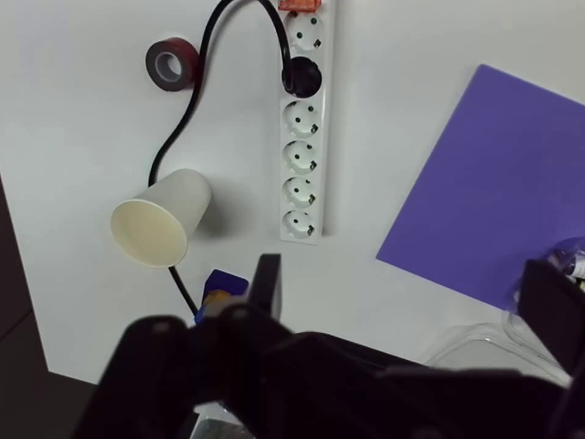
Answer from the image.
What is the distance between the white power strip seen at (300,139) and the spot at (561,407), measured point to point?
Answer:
Somewhere around 16.2 inches.
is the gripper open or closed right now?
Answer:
can't tell for sure
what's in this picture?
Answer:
A wrist-camera view of a white table with a power strip with a black plug in it, a pale cup, a roll of tape, a flat purple sheet and some clear plastic items, with dark gripper parts at the bottom.
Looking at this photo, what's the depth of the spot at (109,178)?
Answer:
That's 23.9 inches.
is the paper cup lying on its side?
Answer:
yes
